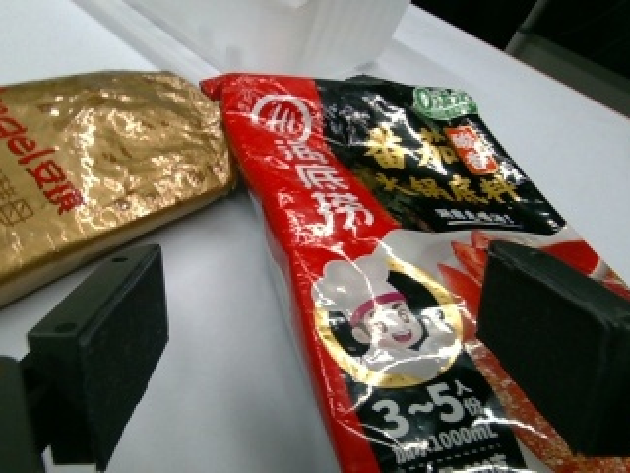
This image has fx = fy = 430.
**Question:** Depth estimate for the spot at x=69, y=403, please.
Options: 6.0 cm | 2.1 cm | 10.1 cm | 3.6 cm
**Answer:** 6.0 cm

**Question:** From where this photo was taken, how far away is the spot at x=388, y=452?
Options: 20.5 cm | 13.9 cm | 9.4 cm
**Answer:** 9.4 cm

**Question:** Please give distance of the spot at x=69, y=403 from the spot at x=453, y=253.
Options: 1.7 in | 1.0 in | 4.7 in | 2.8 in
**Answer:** 4.7 in

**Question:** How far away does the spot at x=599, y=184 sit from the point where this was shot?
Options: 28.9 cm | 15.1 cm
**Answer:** 28.9 cm

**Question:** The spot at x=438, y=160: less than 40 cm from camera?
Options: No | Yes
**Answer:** Yes

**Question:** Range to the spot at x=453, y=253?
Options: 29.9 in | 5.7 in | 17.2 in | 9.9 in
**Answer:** 5.7 in

